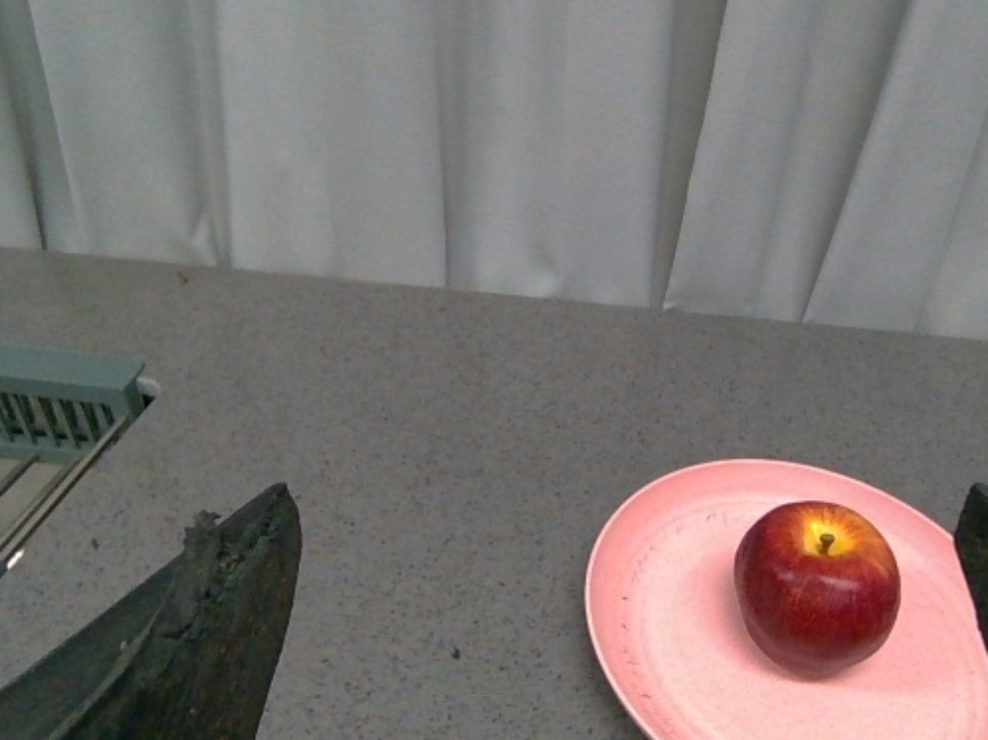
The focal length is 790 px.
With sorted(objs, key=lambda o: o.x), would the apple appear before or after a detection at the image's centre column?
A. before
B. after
B. after
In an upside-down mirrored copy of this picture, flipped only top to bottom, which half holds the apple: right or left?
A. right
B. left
A. right
